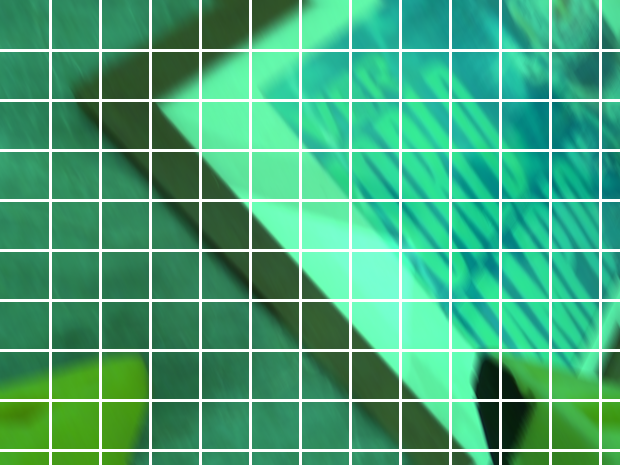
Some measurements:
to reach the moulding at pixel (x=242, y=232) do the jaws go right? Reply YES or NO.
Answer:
NO
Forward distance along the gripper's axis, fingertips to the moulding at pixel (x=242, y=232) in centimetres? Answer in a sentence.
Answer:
Counting only the direction the gripper points, the moulding at pixel (x=242, y=232) is ahead of the jaw tips by 8.7 centimeters.
